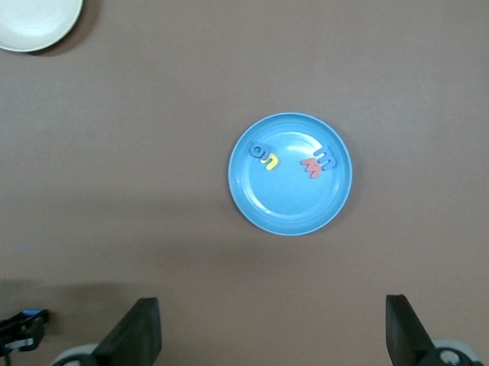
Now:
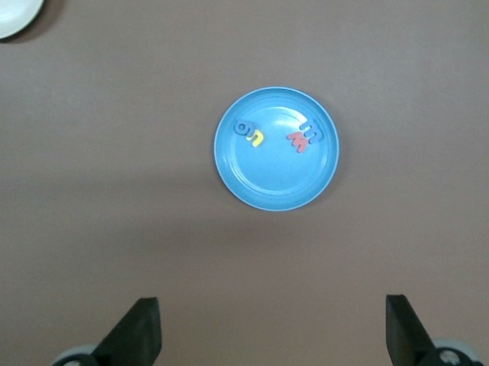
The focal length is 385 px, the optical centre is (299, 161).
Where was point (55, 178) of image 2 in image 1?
[70, 189]
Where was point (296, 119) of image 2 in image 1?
[311, 145]
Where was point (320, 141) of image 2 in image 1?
[333, 169]
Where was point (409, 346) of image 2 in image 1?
on the gripper
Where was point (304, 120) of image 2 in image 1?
[319, 146]
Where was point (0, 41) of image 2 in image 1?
[32, 53]
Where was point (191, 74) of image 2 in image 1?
[211, 96]
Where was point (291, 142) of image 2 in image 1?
[305, 168]
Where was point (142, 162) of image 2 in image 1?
[156, 178]
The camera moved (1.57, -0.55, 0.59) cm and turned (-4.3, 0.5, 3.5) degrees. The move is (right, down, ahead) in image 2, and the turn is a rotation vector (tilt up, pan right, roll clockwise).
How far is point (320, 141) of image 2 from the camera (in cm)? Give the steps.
Same point in image 1: (333, 169)
Lens distortion: small
Corrected for the turn = (333, 169) rotated by (4.3, -0.5, -3.5) degrees = (329, 138)
Parallax in x = 329 - 320 = 9 px, too small to triangulate
Depth by eye ~ 61.9 cm
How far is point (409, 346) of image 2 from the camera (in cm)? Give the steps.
Same point in image 1: it moves with the camera, so can't triangulate
Depth by eye ~ 11.6 cm
